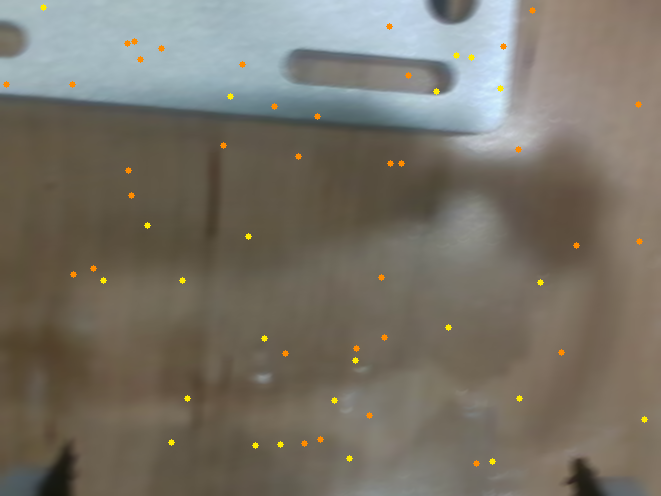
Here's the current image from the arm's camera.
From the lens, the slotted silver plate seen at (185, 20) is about 152 millimetres away.
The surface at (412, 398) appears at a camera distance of 168 millimetres.
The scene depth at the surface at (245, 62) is 154 millimetres.
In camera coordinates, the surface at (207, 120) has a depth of 158 millimetres.
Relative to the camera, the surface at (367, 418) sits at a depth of 168 millimetres.
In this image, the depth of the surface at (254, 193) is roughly 161 millimetres.
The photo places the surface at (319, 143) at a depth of 161 millimetres.
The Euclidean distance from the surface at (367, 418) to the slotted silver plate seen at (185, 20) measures 80 millimetres.
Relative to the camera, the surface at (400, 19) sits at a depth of 156 millimetres.
